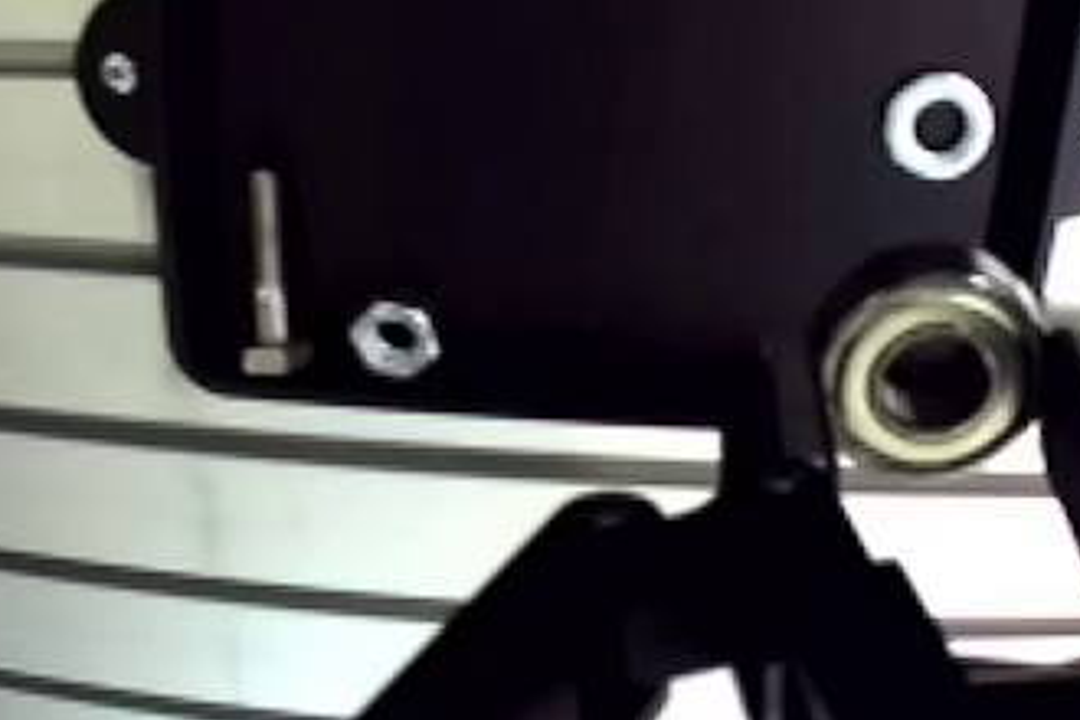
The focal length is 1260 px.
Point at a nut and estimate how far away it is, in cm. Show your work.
Location: (397, 332)
Edges: (348, 342), (440, 342)
Span in the image = 440 − 348 = 92 px
Physical span ≈ 2.1 cm
Depth = focal length × physical span / span in the image = 1260 × 2.1 / 92 = 28.8 cm
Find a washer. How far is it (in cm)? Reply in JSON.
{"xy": [934, 126], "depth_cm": 27.4}
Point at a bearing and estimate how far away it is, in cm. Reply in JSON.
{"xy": [934, 368], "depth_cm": 17.9}
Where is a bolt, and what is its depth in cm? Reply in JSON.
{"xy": [270, 260], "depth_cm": 26.8}
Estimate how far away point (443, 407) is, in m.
0.28
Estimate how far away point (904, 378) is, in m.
0.18
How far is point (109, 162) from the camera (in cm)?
27.2
